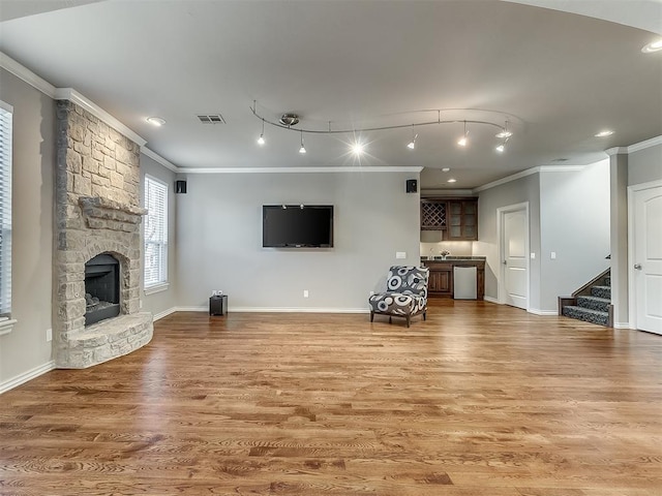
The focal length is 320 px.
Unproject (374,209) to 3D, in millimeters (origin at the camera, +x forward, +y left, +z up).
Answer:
(5891, -803, 709)

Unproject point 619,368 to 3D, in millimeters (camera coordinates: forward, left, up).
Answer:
(3188, -2848, -1191)

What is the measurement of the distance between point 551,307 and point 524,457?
5049mm

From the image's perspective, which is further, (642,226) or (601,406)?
(642,226)

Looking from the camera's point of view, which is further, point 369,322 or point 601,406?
point 369,322

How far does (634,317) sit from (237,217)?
6.54 metres

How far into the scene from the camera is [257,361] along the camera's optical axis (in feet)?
11.1

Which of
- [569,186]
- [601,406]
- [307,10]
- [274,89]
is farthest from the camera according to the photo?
[569,186]

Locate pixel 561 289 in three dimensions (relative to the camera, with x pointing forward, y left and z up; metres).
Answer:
(5.89, -4.21, -0.77)

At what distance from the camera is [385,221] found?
588 cm

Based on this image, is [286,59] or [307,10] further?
[286,59]

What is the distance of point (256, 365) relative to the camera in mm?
3256

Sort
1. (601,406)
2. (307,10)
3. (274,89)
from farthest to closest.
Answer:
(274,89)
(601,406)
(307,10)

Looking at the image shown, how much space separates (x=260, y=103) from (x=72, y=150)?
6.32 feet

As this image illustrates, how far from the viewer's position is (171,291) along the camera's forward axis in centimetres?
584

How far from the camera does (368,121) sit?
3750 mm

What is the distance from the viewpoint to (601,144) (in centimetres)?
462

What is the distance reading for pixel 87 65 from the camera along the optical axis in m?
2.68

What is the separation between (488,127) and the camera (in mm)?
3941

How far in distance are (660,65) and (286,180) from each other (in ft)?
15.9

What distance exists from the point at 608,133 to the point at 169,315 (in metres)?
7.12

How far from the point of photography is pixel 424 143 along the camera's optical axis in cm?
448

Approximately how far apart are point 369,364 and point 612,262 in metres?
4.31
